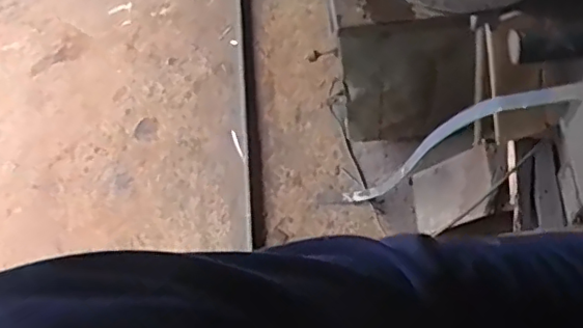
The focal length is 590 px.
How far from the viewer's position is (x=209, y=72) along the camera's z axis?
177.3 centimetres

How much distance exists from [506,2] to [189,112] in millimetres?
1216

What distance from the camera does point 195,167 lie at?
5.450 ft

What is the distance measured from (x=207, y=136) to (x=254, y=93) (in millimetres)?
177

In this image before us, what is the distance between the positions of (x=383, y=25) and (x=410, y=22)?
54 mm

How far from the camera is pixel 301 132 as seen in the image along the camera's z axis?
158.1 centimetres

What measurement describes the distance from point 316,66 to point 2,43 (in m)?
1.27

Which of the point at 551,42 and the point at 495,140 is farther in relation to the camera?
the point at 495,140

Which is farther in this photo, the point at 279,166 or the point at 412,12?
the point at 279,166

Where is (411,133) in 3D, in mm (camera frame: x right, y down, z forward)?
(314, -80, 1516)

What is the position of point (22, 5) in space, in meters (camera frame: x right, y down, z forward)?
(-0.968, -0.579, 2.239)

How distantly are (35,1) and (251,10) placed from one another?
0.90 meters

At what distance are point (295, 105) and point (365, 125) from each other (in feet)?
1.06

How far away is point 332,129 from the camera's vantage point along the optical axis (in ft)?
5.37

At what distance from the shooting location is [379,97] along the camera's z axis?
4.295 ft

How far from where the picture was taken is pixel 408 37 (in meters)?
1.13

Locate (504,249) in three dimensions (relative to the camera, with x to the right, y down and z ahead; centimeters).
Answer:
(13.7, 5.5, 36.9)

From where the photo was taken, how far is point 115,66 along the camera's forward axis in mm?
1939

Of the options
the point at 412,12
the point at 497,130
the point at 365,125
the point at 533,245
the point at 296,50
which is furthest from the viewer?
the point at 296,50

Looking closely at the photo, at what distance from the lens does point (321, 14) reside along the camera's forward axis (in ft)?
5.75

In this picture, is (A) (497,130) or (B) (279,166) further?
(B) (279,166)

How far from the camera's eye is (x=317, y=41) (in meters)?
1.76

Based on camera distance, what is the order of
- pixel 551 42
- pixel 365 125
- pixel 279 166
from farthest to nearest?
1. pixel 279 166
2. pixel 365 125
3. pixel 551 42
